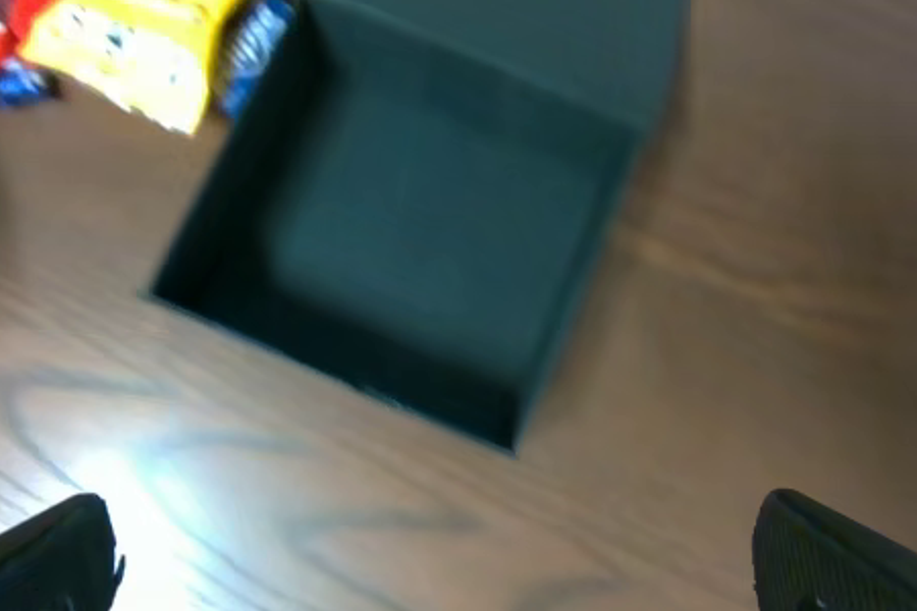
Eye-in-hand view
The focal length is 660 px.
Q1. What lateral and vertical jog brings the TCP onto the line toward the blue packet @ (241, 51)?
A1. Left: 0.112 m and up: 0.044 m

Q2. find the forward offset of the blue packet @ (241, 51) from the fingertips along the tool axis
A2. 0.351 m

